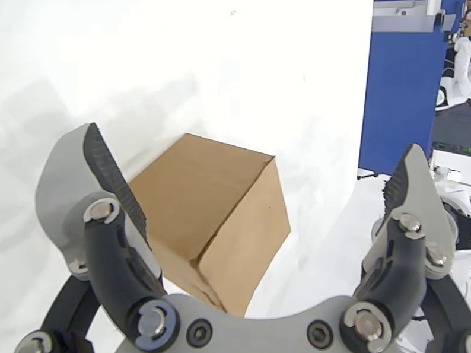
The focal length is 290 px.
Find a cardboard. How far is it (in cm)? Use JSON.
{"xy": [212, 201], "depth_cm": 16.7}
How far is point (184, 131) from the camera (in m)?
0.222
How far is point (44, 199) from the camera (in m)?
0.077
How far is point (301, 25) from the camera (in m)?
0.345
